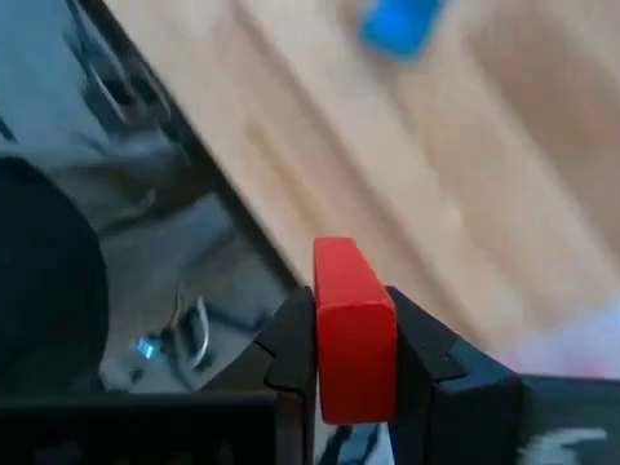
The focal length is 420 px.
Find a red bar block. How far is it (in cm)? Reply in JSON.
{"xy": [351, 322], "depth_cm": 8.0}
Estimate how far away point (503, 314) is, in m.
0.26
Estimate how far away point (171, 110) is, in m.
0.33
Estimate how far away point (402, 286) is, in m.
0.29
